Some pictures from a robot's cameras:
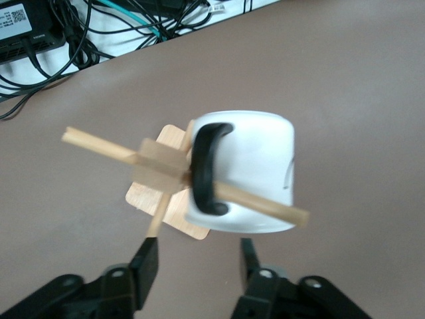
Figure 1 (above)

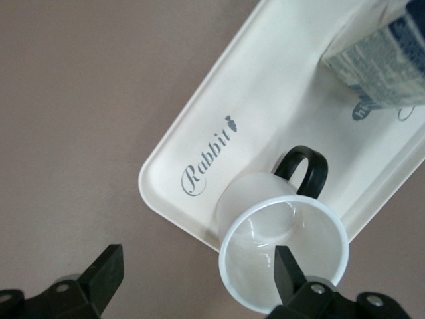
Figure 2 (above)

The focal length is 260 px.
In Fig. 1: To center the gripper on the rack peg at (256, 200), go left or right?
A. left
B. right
B.
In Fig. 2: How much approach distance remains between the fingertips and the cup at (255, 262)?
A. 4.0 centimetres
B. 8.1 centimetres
B.
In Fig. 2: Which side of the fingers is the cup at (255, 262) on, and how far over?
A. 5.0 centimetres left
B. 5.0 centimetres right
B.
